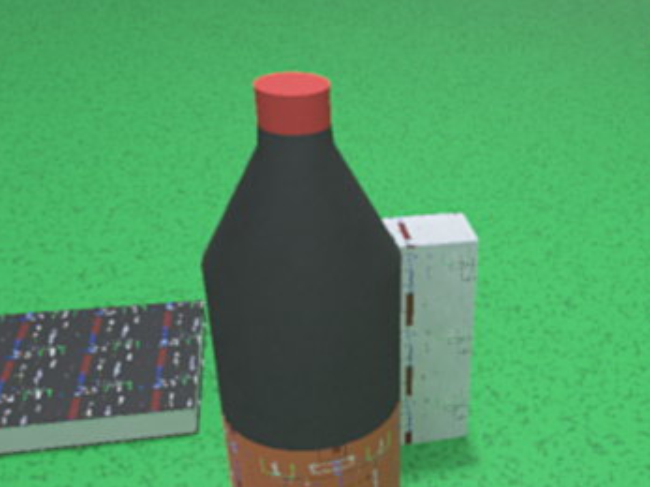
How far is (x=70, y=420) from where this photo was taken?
61.7 centimetres

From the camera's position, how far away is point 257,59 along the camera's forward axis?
150.0 cm

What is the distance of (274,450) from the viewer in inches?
15.08

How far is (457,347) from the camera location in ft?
1.865

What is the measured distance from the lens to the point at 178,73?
1422mm

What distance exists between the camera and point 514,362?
2.254 feet

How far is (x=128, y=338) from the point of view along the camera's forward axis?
2.313ft

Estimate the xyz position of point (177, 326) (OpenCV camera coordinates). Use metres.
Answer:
(-0.118, 0.070, 0.716)

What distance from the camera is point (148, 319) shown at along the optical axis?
0.728 meters

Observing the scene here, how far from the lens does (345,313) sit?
0.350 m
